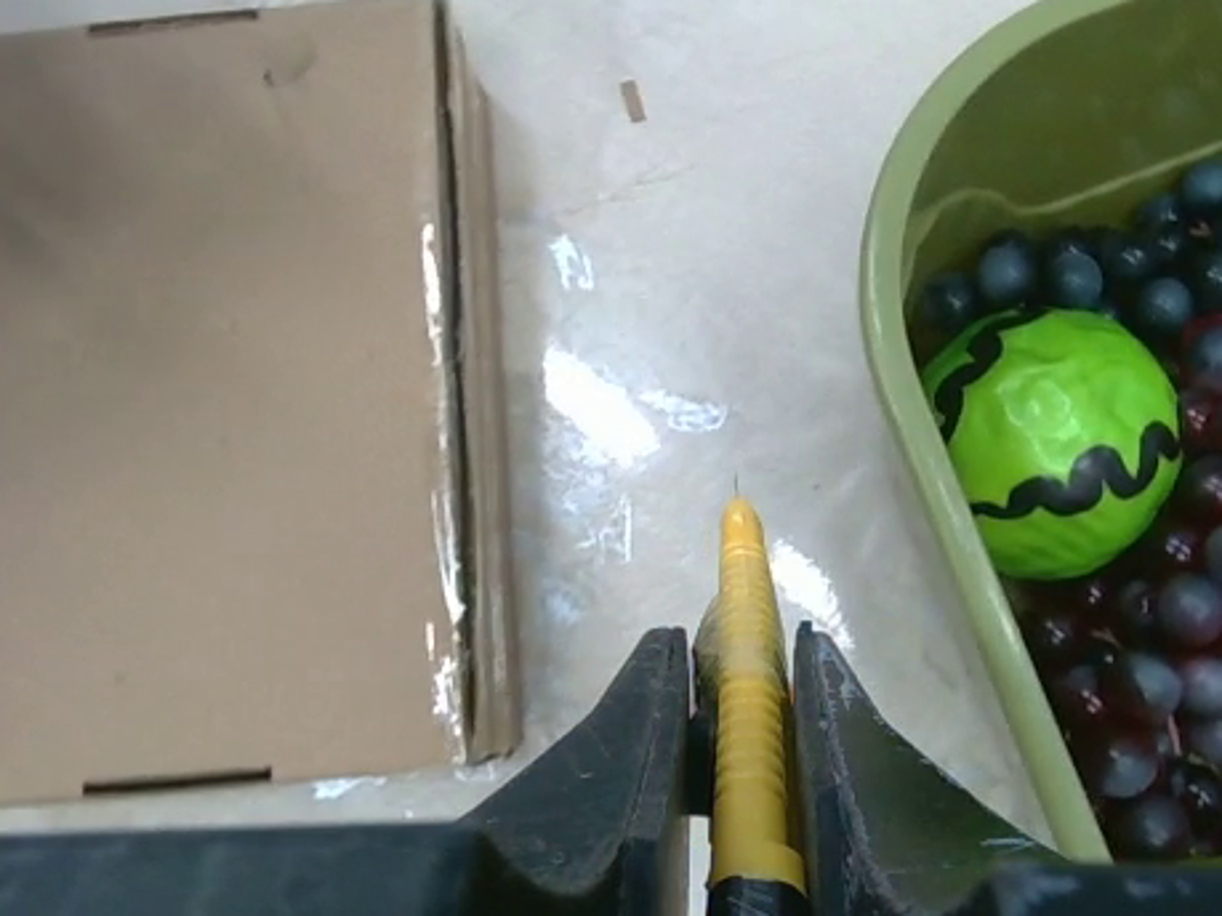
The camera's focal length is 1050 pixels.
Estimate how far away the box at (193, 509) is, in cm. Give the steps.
True size ≈ 25.7 cm
Edges: (167, 19), (208, 780)
Size in pixels = sqrt((208 - 167)^2 + (780 - 19)^2) = 762 px
Distance from the camera = focal length * true size / size in pixels = 1050 * 25.7 / 762 = 35.4 cm
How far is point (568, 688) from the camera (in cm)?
38.3
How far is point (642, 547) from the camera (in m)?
0.39
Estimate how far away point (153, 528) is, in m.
0.33
